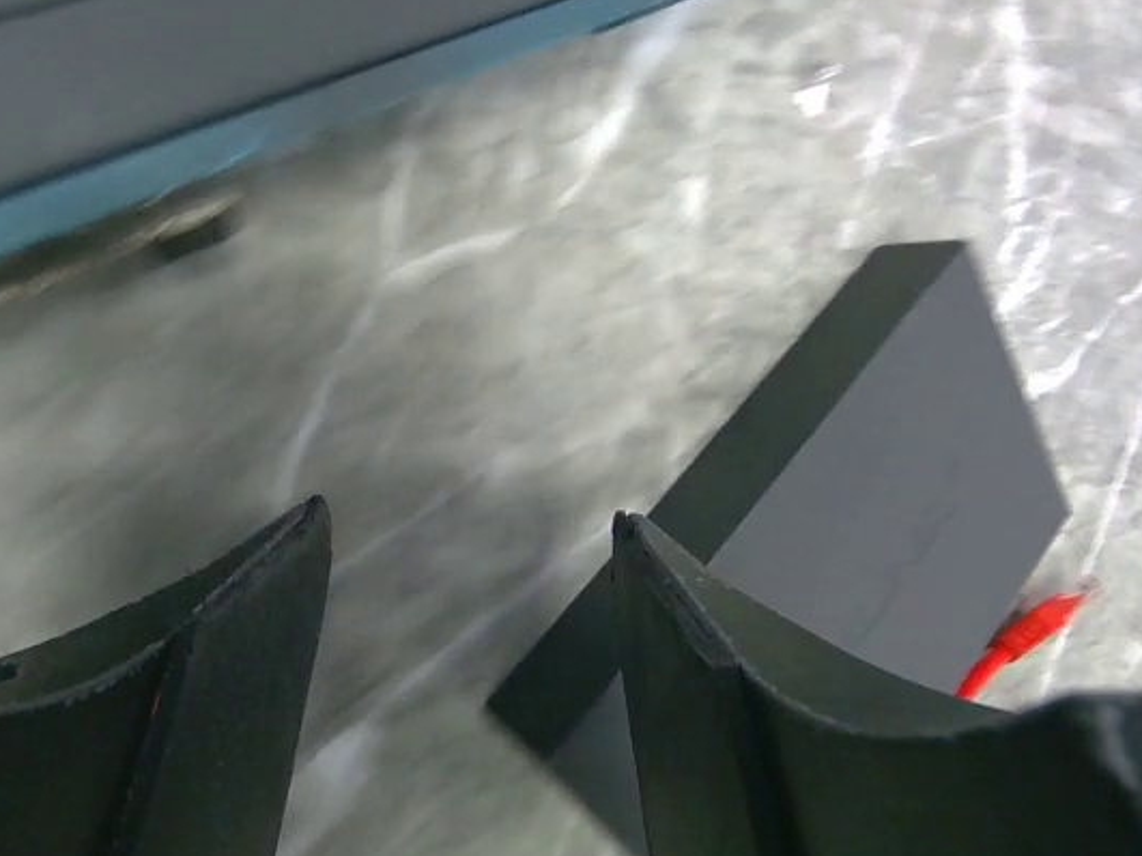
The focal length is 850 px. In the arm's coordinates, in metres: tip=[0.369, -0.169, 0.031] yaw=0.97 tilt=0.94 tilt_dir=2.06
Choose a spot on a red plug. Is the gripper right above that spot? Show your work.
Red plug: pixel (1033, 626)
Spot straight below the gripper: (422, 510)
Offset right in the picture ≈ 0.215 m
Offset up in the picture ≈ -0.056 m
Picture right, in the arm's axes = (cos(yaw), sin(yaw)) = (cos(0.97), sin(0.97)) = (0.565, 0.825)
Picture up, in the arm's axes = (-sin(yaw), cos(yaw)) = (-0.825, 0.565)
Move = offset right · picture right + offset up · picture up = 0.215 · (0.565, 0.825) + (-0.056) · (-0.825, 0.565) = (0.168, 0.146) m
Goal = tip + move = (0.369, -0.169) + (0.168, 0.146) = (0.537, -0.023) m
Distance to move = √(0.168² + 0.146²) = 0.223 m
Lined up (within 0.02 m)? 0.223 ≥ 0.02, so no
